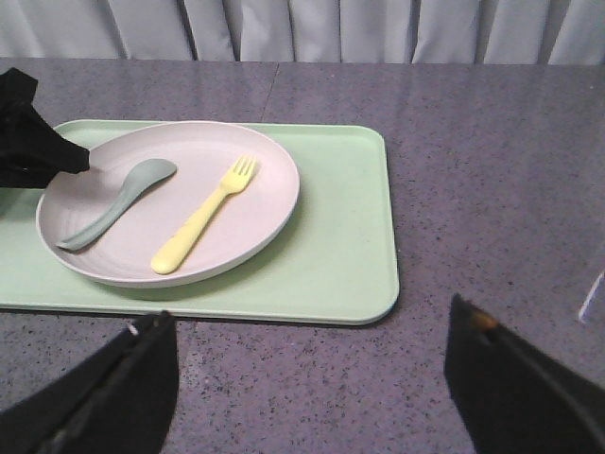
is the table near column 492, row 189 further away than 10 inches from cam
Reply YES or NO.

YES

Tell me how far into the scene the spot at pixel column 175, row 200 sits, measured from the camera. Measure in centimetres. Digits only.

44.0

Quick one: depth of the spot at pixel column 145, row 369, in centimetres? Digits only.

9.7

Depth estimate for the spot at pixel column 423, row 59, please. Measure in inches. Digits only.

26.8

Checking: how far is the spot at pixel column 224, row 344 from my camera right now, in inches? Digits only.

12.9

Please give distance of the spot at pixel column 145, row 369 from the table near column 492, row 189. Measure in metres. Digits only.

0.423

